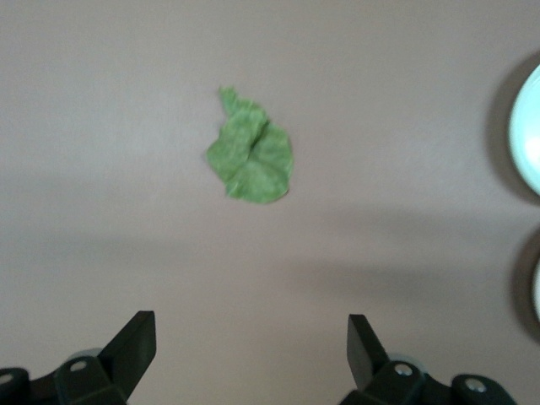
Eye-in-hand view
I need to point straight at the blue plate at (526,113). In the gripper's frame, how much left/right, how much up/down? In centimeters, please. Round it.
right: 31, then up: 15
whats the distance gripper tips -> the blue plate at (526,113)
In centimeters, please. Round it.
42
